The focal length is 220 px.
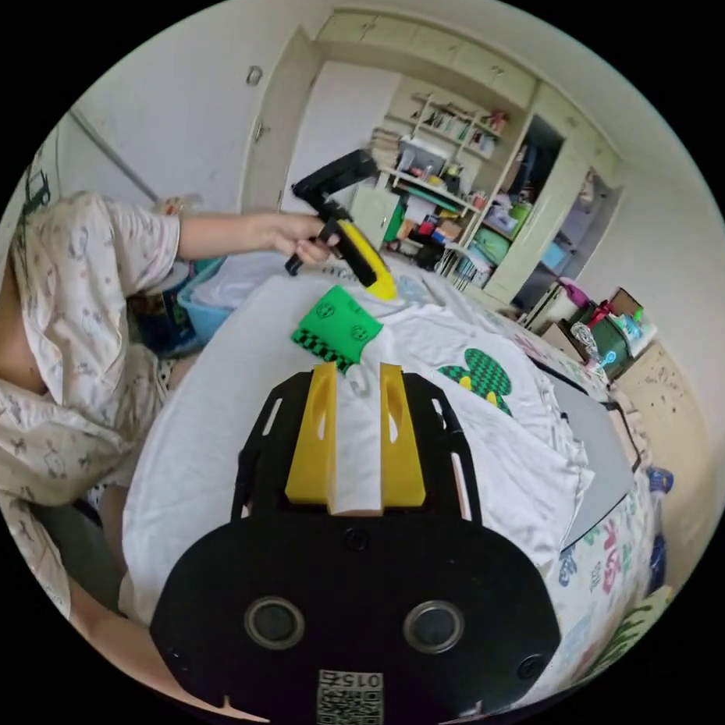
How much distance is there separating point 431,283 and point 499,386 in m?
0.584

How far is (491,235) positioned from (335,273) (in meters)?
3.103

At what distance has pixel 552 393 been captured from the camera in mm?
632

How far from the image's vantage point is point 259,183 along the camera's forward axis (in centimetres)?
221.2

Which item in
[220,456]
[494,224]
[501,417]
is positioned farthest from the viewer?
[494,224]

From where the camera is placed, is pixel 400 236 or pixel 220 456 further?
pixel 400 236

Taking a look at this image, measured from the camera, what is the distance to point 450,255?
8.862ft

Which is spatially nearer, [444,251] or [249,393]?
[249,393]

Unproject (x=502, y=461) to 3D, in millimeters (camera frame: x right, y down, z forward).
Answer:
(271, 188, 348)

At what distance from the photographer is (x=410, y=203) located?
2.683 meters

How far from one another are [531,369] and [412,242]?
3.045 meters

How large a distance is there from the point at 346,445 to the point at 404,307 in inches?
19.12

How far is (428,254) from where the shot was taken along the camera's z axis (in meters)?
3.011

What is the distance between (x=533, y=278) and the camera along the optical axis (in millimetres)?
2927

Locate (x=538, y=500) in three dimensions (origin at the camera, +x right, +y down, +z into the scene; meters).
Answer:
(0.360, 0.275, 0.306)

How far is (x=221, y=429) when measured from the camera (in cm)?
24.2

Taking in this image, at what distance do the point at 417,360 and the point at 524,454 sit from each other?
12.80 inches

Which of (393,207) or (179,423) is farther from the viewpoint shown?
(393,207)

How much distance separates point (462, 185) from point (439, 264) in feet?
4.325

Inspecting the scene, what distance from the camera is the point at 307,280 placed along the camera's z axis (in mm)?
590

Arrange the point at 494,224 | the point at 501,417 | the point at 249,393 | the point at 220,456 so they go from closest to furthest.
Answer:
1. the point at 220,456
2. the point at 249,393
3. the point at 501,417
4. the point at 494,224

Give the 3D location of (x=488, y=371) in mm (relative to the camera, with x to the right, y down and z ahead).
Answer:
(354, 24, 561)

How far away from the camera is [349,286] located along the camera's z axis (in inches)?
25.24
